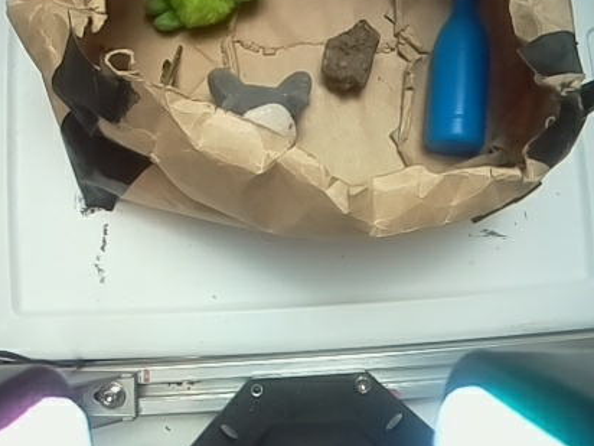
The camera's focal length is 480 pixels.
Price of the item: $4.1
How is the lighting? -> The scene is brightly and fairly evenly lit, with some shadow inside the paper bag.
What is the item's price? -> $4.1
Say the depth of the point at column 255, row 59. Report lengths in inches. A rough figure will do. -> The distance from the camera to the point at column 255, row 59 is 12 inches.
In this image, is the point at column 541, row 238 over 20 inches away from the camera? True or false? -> False.
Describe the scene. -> A crumpled brown paper container with black tape on it sits on a white surface. Inside are a blue bottle, a brown rock-like lump, a grey and white plush-looking item and something fuzzy and bright green. A metal rail and dark gripper parts show along the bottom.
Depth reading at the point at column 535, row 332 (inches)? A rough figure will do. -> From the viewpoint of this photo, the point at column 535, row 332 is 12 inches away.
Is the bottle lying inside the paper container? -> Yes, it is.
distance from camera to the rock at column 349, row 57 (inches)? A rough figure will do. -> Relative to the camera, the rock at column 349, row 57 sits at a depth of 11 inches.
